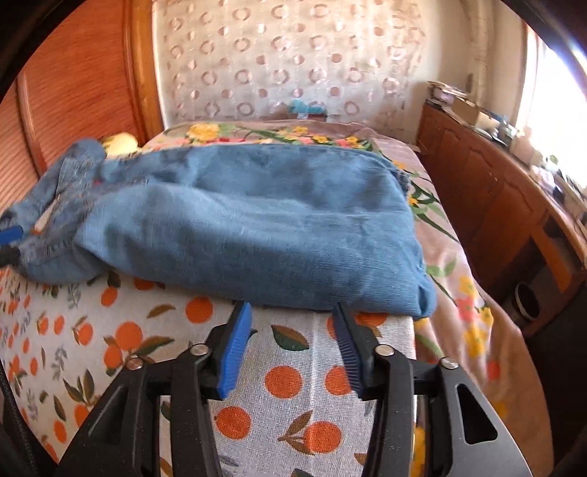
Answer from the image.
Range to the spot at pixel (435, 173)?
around 129.4 centimetres

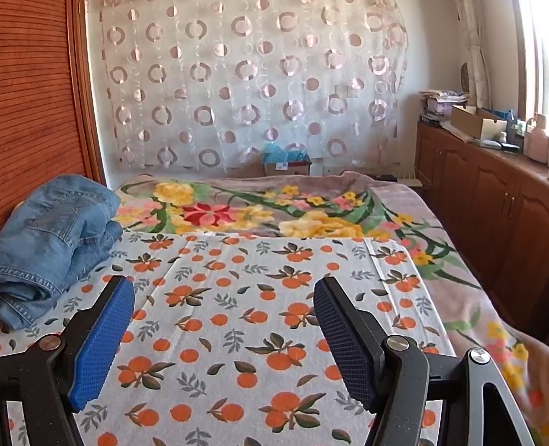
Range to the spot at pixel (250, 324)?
around 34.1 centimetres

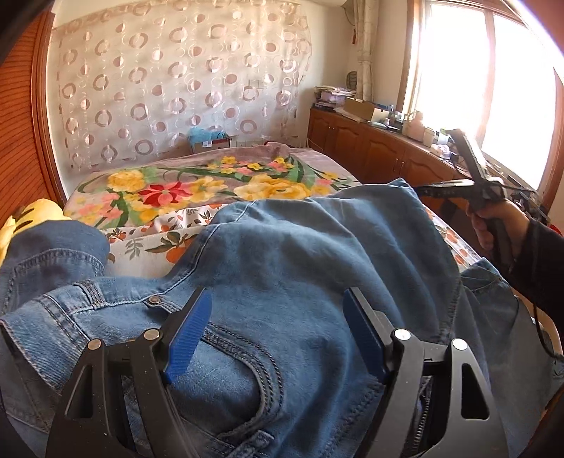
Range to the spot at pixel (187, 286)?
around 14.5 centimetres

